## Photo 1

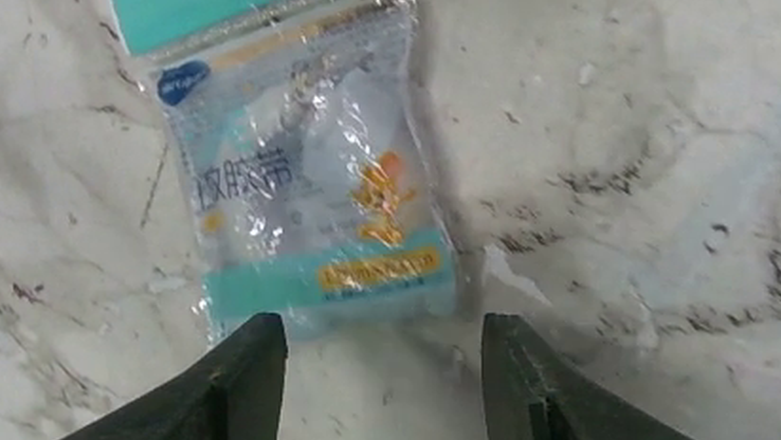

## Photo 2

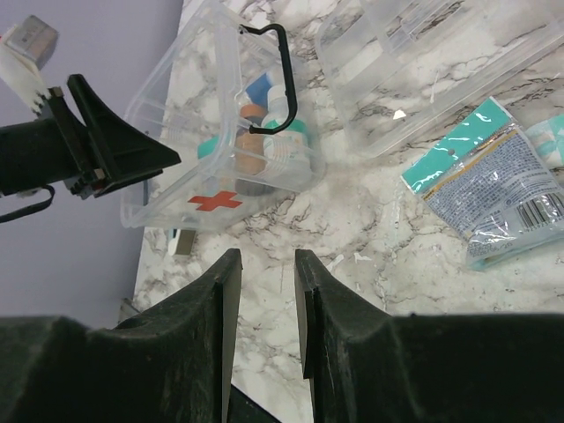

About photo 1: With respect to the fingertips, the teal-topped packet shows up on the left side of the frame.
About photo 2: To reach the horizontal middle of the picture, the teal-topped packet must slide left.
